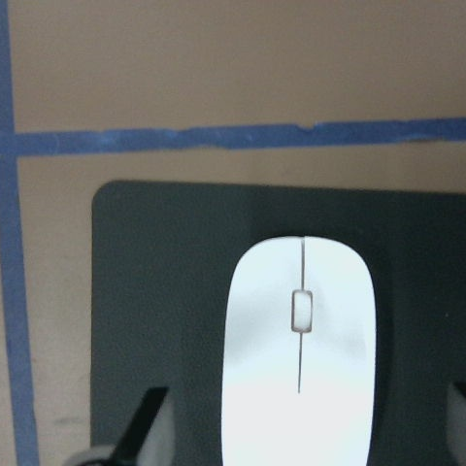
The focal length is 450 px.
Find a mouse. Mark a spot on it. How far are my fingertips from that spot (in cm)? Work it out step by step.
Where the fingertips would meet: at (308, 398), depth ≈ 16.0 cm
Mouse: at (298, 363), depth ≈ 16.8 cm
Ahead = object depth - fingertip depth = 16.8 - 16.0 = 0.8 cm
Right of the fingertips ≈ -0.3 cm
Down from the fingertips ≈ -1.0 cm
Distance = √(ahead² + right² + down²) = √(0.8² + (-0.3)² + (-1.0)²) = 1.3 cm
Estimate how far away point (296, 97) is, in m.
0.18
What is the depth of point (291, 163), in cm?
18.7
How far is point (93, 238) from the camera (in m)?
0.19
